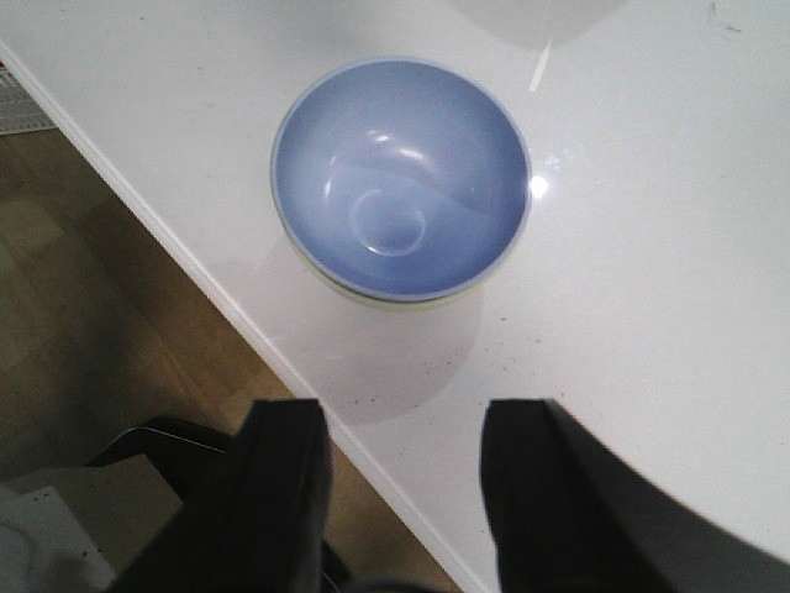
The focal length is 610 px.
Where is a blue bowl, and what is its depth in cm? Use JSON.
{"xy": [401, 166], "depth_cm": 36.8}
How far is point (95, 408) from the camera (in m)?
1.157
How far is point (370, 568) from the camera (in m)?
1.012
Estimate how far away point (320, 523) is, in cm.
10.0
